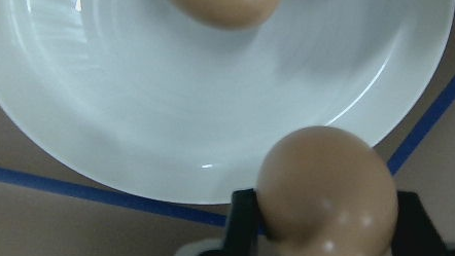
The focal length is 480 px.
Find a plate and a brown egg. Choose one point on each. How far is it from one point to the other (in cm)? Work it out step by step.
Plate: at (164, 106), depth ≈ 22.1 cm
Brown egg: at (326, 190), depth ≈ 13.3 cm
Difference in the image plane ≈ 6.9 cm
Depth difference = 22.1 − 13.3 = 8.8 cm
Total distance = √(difference in the image plane² + depth difference²) = √(6.9² + 8.8²) = 11.2 cm
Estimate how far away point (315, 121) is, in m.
0.236
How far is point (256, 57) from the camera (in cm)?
21.2
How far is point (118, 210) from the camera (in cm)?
25.8
